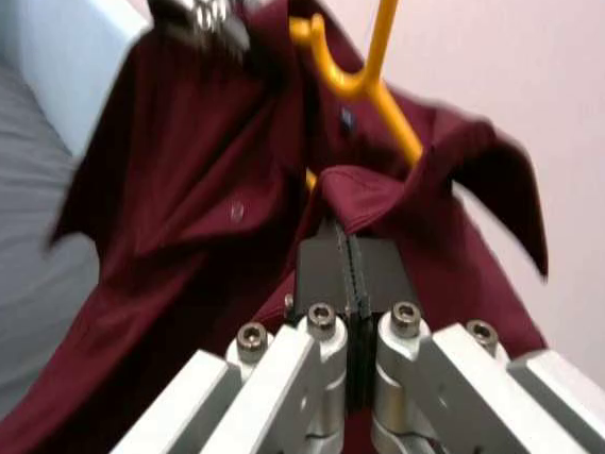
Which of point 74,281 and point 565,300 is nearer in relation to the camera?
point 565,300

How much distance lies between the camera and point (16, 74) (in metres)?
1.30

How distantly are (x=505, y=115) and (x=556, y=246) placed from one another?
18.6cm

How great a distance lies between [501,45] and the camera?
596 mm

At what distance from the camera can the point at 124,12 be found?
102.2 cm

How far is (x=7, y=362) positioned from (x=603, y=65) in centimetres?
103.9

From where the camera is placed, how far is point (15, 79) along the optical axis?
127.0 cm

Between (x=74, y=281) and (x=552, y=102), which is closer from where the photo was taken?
(x=552, y=102)

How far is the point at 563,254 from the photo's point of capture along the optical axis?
0.57 m

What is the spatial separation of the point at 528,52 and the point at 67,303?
0.96 metres

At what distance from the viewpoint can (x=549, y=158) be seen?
1.868 ft

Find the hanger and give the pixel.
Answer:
[374, 73]

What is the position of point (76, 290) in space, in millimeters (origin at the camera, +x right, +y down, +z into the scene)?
(-505, 107, 780)

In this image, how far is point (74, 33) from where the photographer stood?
110.1 cm

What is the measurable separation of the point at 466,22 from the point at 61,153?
116.6 cm

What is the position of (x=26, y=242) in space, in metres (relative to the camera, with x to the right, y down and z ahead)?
(-0.626, 0.027, 0.794)

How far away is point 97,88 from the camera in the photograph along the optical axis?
3.479 feet

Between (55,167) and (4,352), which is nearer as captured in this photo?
(4,352)

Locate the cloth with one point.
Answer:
(396, 197)
